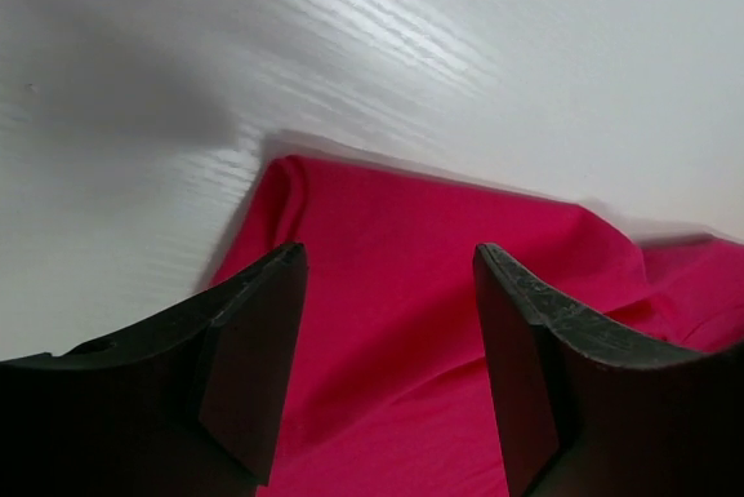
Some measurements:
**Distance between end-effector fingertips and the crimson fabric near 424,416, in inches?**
7.8 inches

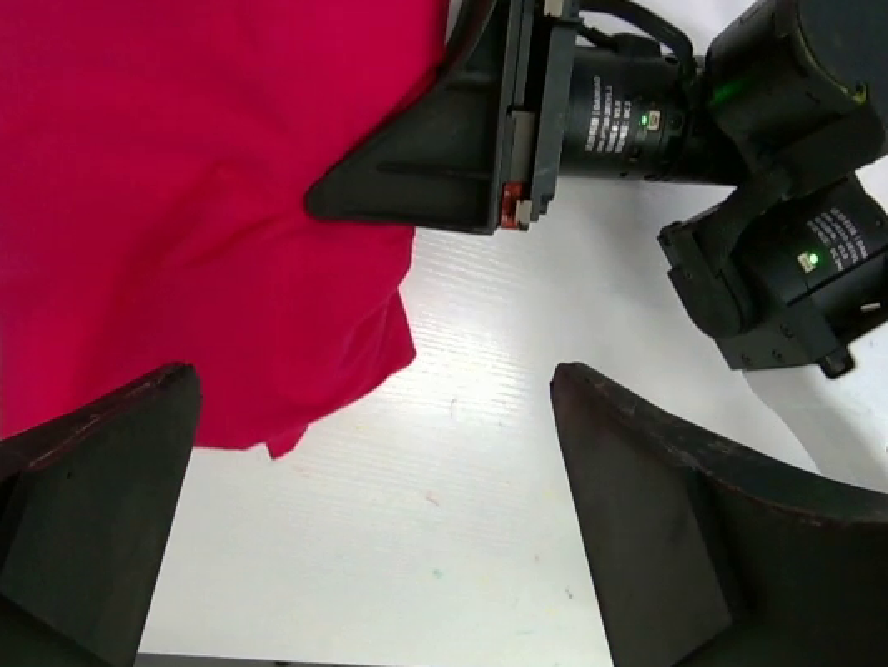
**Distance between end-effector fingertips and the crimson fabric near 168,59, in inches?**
7.2 inches

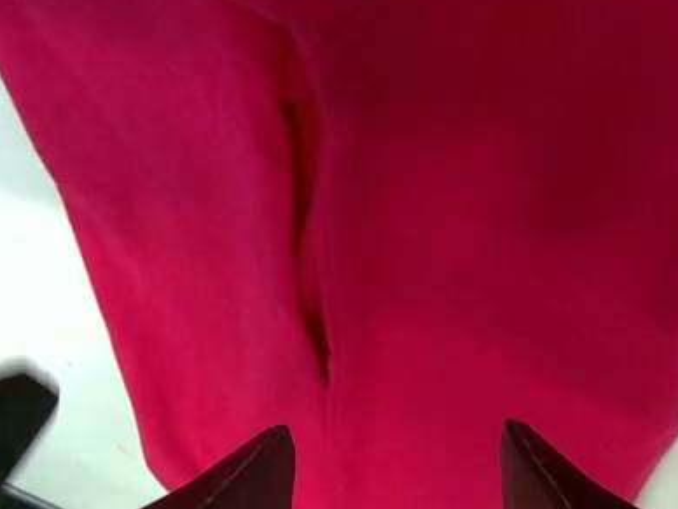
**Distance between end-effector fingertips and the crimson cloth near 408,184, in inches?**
2.5 inches

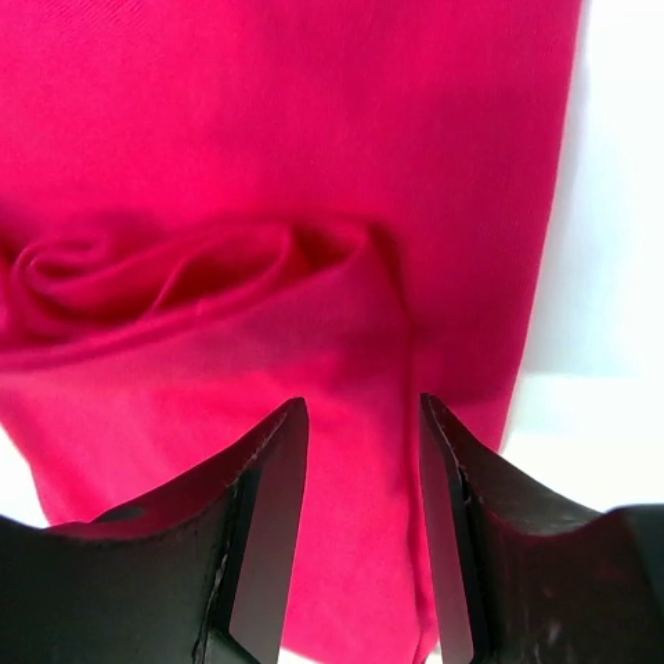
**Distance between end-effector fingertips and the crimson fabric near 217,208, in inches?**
2.6 inches

